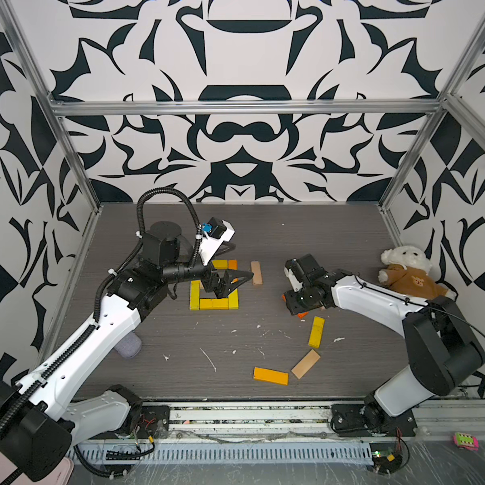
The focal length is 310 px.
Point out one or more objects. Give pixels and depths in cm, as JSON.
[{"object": "yellow block", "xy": [194, 298], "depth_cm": 94.3}, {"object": "natural wood block", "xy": [306, 363], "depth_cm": 83.9}, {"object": "orange-yellow block", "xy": [269, 376], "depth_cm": 82.0}]
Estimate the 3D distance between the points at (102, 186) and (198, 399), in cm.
84.4
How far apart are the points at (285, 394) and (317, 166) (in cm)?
78.7
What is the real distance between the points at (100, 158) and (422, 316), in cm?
107.1
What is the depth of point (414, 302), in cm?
51.3
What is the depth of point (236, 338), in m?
0.90
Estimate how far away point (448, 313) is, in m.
0.48
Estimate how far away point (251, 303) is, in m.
0.96
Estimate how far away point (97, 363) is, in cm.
46.5
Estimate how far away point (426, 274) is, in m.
0.95
